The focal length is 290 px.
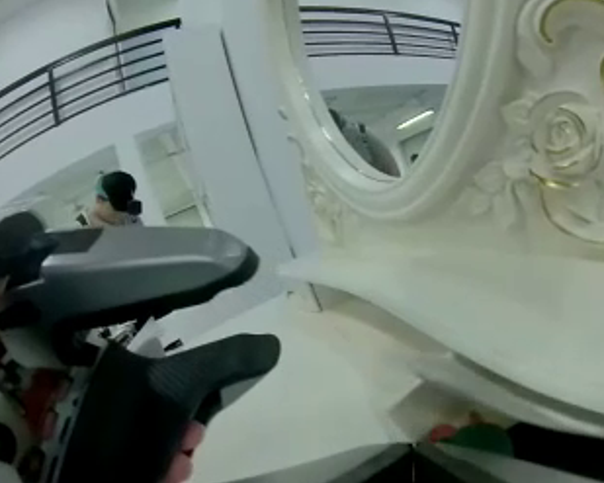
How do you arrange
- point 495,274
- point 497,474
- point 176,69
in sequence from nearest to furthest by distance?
point 497,474 → point 495,274 → point 176,69

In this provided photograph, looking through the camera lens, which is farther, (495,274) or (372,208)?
(372,208)

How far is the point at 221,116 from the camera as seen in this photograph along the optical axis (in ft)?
4.173

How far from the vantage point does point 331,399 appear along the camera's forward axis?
0.278 meters

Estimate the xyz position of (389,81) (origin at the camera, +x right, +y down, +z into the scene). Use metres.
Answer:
(1.116, -2.360, 3.984)

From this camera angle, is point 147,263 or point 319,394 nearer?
point 147,263

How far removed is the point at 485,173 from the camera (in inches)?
9.05

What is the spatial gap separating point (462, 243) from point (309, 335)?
288 mm

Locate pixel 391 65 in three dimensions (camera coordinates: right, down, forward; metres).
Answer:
(1.145, -2.654, 4.025)

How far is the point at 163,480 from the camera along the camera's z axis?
98 millimetres

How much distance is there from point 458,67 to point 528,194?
0.122m

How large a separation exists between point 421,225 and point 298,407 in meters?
0.258

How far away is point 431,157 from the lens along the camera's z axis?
0.274 metres

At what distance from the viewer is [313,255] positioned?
0.671 metres

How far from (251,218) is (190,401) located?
1.203 metres

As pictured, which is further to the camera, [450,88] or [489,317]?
[450,88]

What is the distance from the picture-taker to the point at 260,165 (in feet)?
4.289

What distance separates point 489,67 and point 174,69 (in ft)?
4.515

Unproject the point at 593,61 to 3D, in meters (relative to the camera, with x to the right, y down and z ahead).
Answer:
(0.166, -0.128, 0.115)

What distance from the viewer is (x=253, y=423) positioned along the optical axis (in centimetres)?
29.8

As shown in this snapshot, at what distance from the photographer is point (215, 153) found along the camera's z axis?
1267 millimetres

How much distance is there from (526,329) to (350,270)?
280mm

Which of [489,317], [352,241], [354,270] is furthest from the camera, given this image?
[352,241]
